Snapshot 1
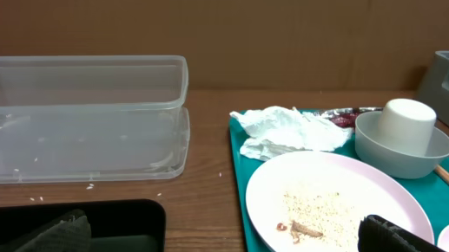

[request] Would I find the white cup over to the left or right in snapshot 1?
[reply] right
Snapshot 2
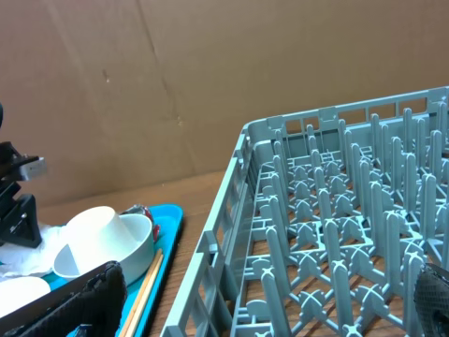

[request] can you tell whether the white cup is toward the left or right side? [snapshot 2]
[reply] left
